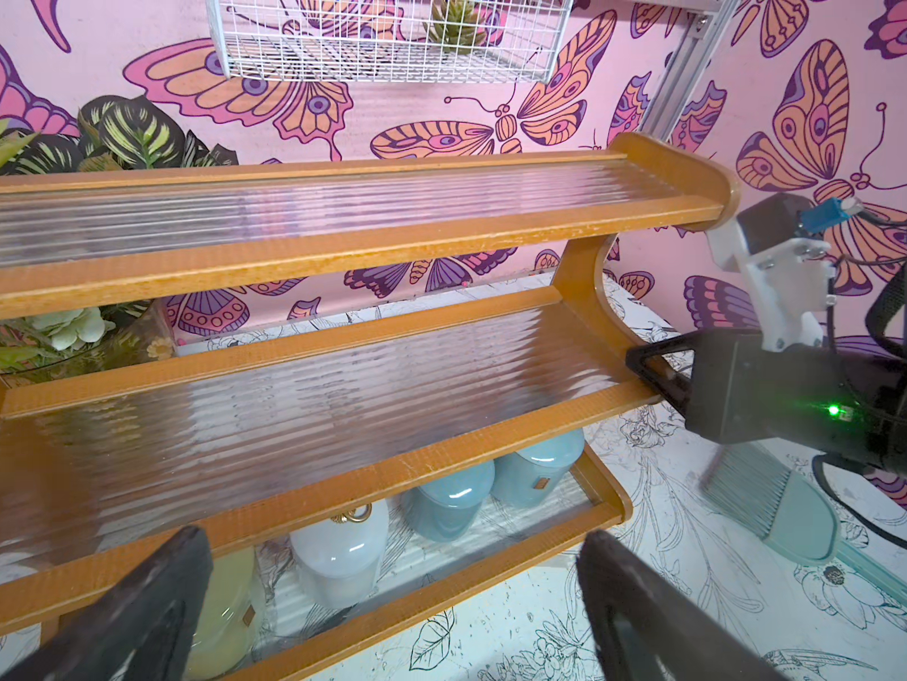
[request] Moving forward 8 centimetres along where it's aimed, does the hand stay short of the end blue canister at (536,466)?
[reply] yes
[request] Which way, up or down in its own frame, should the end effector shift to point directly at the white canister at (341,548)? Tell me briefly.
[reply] The gripper should go down.
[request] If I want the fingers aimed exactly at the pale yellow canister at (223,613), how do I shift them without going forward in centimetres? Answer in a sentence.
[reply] The in-plane displacement between the gripper axis and the pale yellow canister at (223,613) amounts to 10.5 centimetres left and 15.9 centimetres down.
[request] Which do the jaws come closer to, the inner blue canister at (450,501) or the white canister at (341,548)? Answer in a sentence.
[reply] If you compare the inner blue canister at (450,501) and the white canister at (341,548), the one nearest the gripper jaws is the white canister.
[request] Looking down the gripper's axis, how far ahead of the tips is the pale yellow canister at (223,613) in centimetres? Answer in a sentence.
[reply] The fingertips would come level with the pale yellow canister at (223,613) after a forward move of 7.3 centimetres.
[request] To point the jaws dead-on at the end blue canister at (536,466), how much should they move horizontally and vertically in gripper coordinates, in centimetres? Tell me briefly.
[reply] It's 12.3 centimetres right and 16.0 centimetres down.
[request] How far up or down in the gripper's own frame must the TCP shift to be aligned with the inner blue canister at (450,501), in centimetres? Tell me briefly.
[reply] Move the gripper 16.6 centimetres down.
